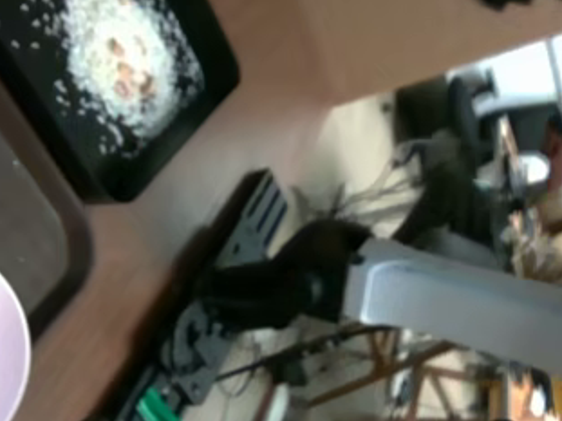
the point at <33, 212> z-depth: 41.6 centimeters.
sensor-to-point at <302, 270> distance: 48.1 centimeters.
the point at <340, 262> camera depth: 47.3 centimeters.
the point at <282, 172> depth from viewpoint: 76.3 centimeters.
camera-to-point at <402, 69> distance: 96.1 centimeters.
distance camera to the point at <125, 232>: 49.3 centimeters.
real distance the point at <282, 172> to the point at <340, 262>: 30.8 centimeters.
